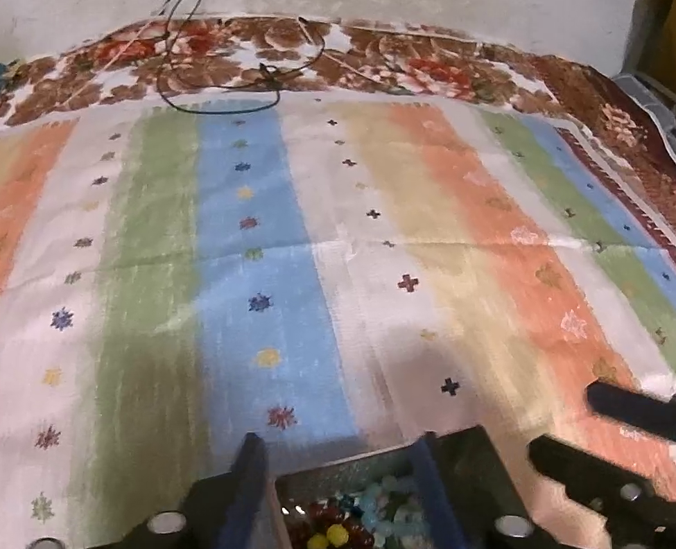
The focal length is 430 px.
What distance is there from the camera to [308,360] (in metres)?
0.342

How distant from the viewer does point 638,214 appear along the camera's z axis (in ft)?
2.164

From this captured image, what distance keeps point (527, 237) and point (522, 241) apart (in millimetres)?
16

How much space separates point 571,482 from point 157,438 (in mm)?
265

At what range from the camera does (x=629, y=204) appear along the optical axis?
2.226ft

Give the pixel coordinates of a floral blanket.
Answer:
[401,55]

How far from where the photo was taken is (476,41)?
3.189ft

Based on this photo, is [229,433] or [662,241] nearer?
[229,433]

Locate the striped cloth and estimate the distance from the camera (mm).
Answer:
[262,270], 406 mm

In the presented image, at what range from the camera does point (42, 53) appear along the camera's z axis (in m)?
0.730

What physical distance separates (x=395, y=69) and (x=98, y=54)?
0.642m

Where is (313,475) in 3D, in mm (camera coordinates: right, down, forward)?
(-14, 113, 222)

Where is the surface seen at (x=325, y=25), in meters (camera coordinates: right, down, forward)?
(-0.028, -0.568, 0.850)

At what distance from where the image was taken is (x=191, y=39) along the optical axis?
0.810m

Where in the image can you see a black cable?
[222,112]

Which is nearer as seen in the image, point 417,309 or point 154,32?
point 417,309

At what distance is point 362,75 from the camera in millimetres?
799

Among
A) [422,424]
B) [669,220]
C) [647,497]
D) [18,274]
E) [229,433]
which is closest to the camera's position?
[647,497]

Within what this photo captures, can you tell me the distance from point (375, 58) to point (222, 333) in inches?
28.92

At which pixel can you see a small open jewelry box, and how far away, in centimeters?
(332, 476), 23.1 centimeters

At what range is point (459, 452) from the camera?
0.237m
